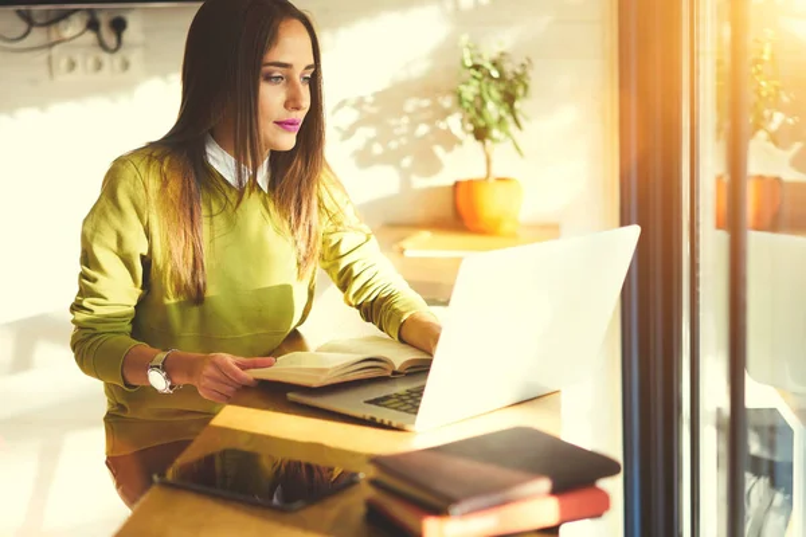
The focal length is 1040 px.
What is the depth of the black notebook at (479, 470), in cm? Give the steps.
Opposite edges: (371, 461), (619, 472)
Real size ~ 22.1 cm
Apparent size = sqrt((619 - 371)**2 + (472 - 461)**2) = 248 px
Distance from the camera = focal length * real size / apparent size = 1040 * 22.1 / 248 = 92.7 cm
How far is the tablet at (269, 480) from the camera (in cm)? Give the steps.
Opposite edges: (154, 481), (360, 476)
Real size ~ 20.5 cm
Apparent size = sqrt((360 - 154)**2 + (481 - 476)**2) = 206 px
Distance from the camera = focal length * real size / apparent size = 1040 * 20.5 / 206 = 103.5 cm
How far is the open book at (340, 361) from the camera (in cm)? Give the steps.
Opposite edges: (250, 375), (418, 349)
Real size ~ 22.9 cm
Apparent size = sqrt((418 - 250)**2 + (375 - 349)**2) = 170 px
Distance from the camera = focal length * real size / apparent size = 1040 * 22.9 / 170 = 140.1 cm
